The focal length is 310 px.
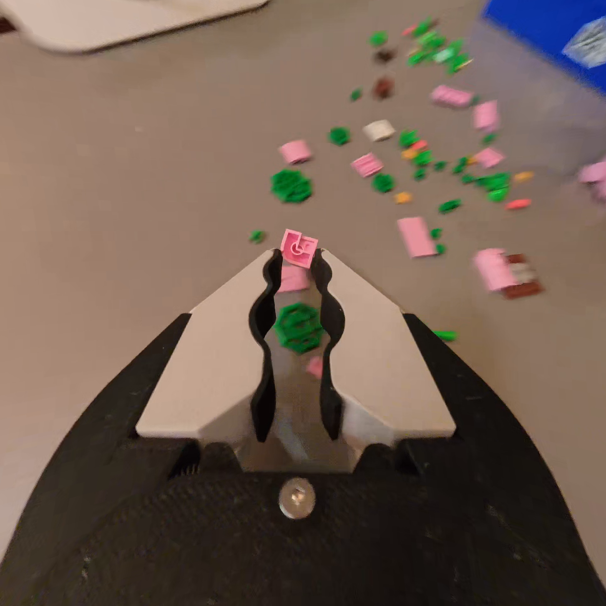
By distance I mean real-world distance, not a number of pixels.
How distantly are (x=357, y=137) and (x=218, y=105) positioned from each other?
4.45 inches

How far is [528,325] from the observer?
0.695 feet

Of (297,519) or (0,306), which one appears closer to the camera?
(297,519)

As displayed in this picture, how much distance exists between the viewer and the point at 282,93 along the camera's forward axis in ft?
0.827

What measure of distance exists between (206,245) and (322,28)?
11.20 inches

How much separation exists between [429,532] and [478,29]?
0.534 m

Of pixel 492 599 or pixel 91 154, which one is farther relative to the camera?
pixel 91 154

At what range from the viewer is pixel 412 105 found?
11.10 inches

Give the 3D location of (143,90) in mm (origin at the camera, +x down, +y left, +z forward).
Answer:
(-160, 120, 223)

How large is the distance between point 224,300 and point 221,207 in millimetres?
118

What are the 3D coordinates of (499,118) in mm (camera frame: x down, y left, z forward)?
(-186, -196, 302)

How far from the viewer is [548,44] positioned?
365 millimetres

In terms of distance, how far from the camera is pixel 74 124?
19.9 cm

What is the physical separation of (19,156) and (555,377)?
0.360m

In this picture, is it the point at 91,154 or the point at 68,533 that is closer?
the point at 68,533

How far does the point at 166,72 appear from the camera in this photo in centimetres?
23.4

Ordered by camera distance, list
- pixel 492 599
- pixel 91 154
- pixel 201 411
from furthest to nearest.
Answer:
pixel 91 154
pixel 201 411
pixel 492 599

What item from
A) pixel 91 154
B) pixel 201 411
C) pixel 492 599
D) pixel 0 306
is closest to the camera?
pixel 492 599

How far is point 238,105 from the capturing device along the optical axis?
23.6cm

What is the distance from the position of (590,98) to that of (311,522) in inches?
21.02

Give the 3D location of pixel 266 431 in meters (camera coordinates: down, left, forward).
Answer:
(0.060, 0.018, 0.150)

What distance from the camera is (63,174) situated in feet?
0.604

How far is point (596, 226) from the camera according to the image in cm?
26.7
